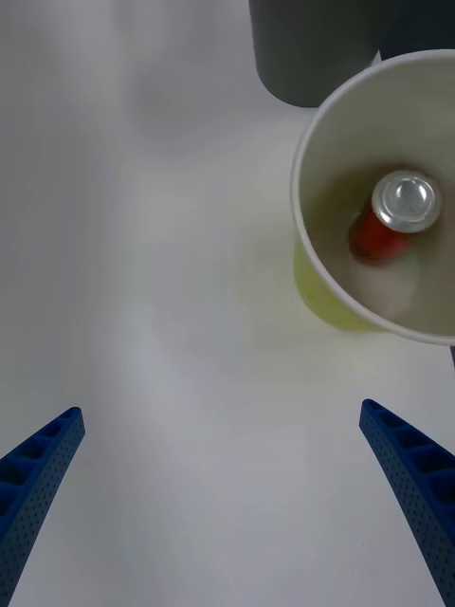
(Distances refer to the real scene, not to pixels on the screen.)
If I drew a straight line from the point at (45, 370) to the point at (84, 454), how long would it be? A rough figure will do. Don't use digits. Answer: one hundred fifteen millimetres
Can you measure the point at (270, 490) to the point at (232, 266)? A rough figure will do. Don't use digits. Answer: two hundred seventy-eight millimetres
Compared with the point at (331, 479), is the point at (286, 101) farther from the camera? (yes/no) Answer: yes
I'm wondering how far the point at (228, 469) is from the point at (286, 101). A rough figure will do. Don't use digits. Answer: four hundred eighty-nine millimetres
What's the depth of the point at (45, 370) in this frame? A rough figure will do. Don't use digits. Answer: four hundred sixty-four millimetres
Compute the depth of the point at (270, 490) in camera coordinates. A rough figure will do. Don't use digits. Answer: four hundred forty millimetres
